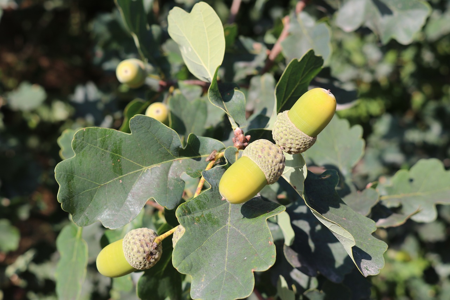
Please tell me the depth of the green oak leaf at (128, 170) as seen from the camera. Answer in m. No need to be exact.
0.20 m
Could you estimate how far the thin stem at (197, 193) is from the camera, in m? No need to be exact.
0.20 m
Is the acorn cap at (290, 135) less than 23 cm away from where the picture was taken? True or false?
true
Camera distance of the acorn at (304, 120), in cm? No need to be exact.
18 cm
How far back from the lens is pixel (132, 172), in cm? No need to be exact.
21 cm
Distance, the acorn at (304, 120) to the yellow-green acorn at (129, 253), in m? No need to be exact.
0.09 m
